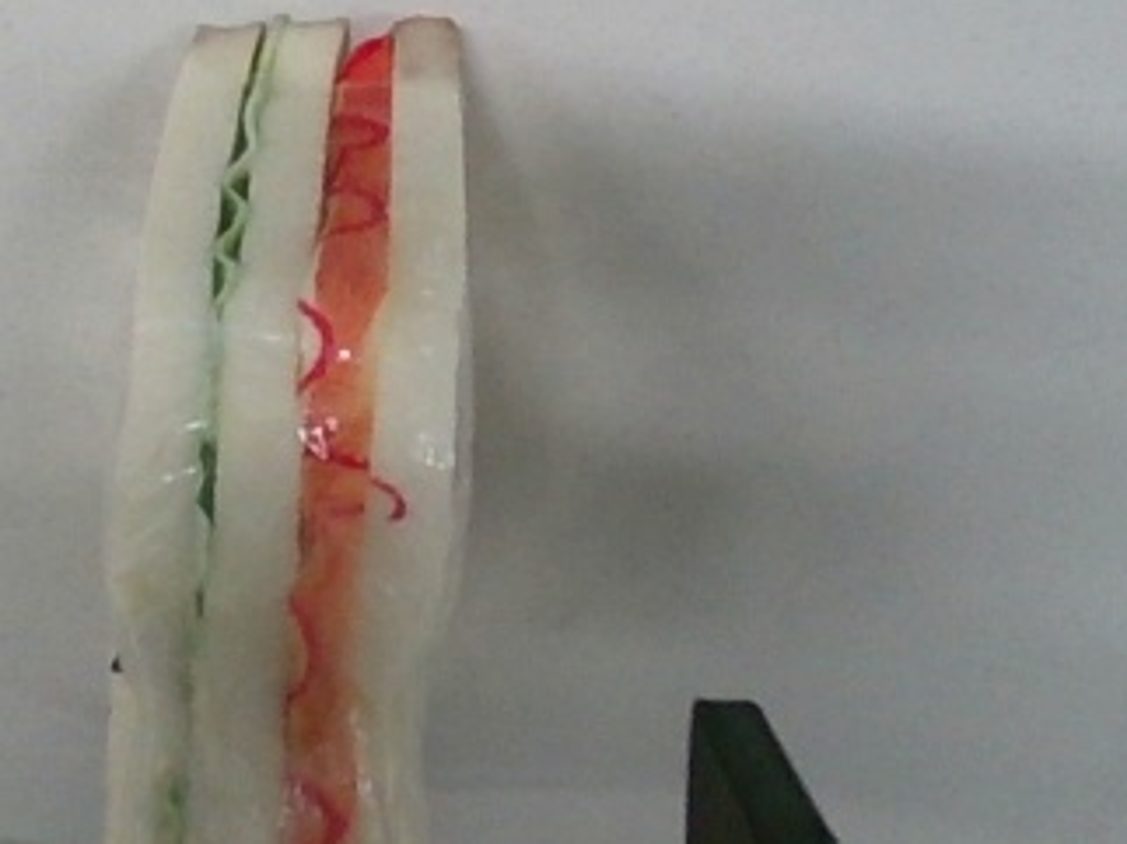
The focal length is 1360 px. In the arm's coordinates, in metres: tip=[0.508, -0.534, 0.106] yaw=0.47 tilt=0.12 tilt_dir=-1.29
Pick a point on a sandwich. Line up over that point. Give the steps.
Sandwich: at (288, 516)
Where the gripper would land: (311, 648)
Gap right in the image ≈ -0.003 m
Gap up in the image ≈ 0.015 m
Image right, in the arm's axes = (cos(yaw), sin(yaw)) = (cos(0.47), sin(0.47)) = (0.892, 0.453)
Image up, in the arm's axes = (-sin(yaw), cos(yaw)) = (-0.453, 0.892)
Move = gap right × image right + gap up × image up = -0.003 × (0.892, 0.453) + 0.015 × (-0.453, 0.892) = (-0.009, 0.012) m
Target = tip + move = (0.508, -0.534) + (-0.009, 0.012) = (0.499, -0.522) m
Distance to move = √((-0.009)² + 0.012²) = 0.015 m
Already lined up (within 0.02 m)? 0.015 < 0.02, so yes
